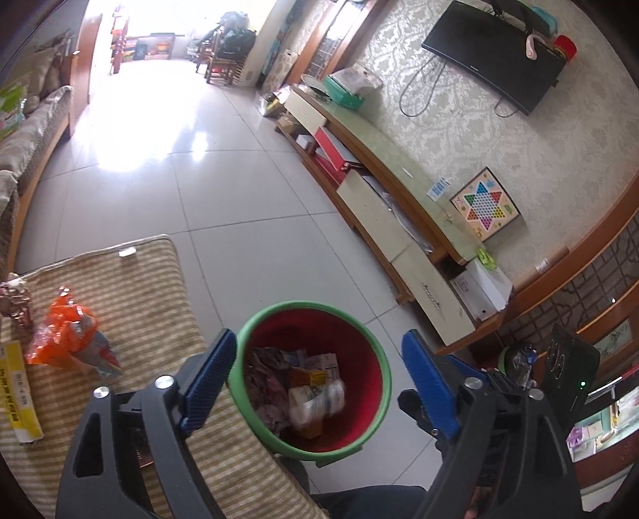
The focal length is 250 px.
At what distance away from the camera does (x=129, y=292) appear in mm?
236

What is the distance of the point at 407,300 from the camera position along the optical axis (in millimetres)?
1085

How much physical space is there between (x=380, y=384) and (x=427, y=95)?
1498mm

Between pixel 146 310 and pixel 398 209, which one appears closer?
pixel 146 310

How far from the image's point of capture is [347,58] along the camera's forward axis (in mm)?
1349

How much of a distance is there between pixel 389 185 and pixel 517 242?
28.59 inches

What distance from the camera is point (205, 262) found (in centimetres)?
80.6

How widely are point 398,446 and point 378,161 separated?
1.183 m

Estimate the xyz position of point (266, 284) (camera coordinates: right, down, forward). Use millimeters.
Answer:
(-194, 54, 870)

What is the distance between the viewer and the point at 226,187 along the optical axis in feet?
3.498

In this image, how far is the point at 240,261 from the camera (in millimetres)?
875

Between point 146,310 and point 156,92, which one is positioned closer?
point 146,310

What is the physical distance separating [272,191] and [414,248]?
0.737 meters

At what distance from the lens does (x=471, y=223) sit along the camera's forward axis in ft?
3.563

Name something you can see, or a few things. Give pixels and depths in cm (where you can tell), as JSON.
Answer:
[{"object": "long TV cabinet", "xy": [380, 200], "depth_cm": 106.8}, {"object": "orange wrapper", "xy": [64, 331]}, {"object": "blurred white roll", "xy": [316, 399], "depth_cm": 35.6}, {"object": "foil wrapper", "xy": [16, 304]}, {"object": "table", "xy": [160, 304], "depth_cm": 24.9}, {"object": "yellow box", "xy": [18, 391]}]

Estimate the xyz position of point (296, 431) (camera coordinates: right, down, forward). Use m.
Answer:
(-0.043, 0.299, 0.379)

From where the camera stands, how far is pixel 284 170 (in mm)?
1347

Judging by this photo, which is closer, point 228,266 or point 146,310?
point 146,310
